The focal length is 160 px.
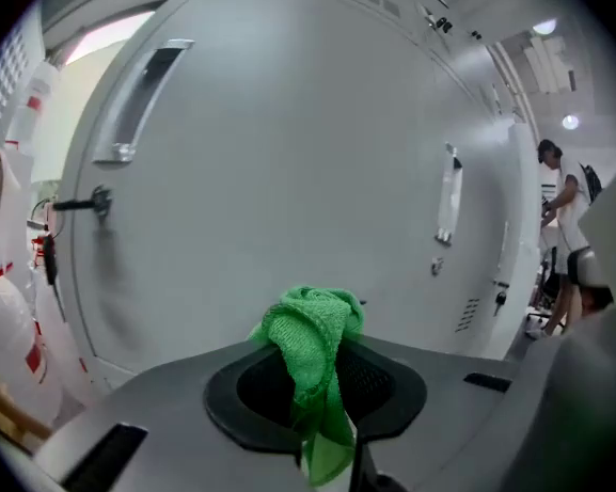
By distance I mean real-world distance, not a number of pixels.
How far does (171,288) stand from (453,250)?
26.8 centimetres

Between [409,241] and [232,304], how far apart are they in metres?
0.15

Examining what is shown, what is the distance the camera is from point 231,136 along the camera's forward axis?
0.09 meters

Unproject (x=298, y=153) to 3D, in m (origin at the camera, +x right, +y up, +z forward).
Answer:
(-0.006, 0.062, 0.100)

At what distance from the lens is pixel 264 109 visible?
9.2 centimetres

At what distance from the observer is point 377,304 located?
12.7cm

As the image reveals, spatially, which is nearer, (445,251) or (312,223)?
(312,223)

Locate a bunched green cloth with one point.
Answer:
[310, 345]

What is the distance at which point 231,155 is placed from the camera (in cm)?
8.9

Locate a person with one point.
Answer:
[566,249]

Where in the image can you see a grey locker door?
(284,174)

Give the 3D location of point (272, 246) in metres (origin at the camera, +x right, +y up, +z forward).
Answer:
(-0.022, 0.000, 0.100)

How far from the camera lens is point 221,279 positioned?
0.09 metres

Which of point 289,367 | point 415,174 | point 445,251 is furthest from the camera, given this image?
point 445,251

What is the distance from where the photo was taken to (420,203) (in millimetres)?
128

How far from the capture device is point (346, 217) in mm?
112

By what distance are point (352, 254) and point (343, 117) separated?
10.7 centimetres

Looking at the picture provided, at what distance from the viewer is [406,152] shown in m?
0.12

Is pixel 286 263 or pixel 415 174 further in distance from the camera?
pixel 415 174

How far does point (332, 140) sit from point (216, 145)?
0.260ft
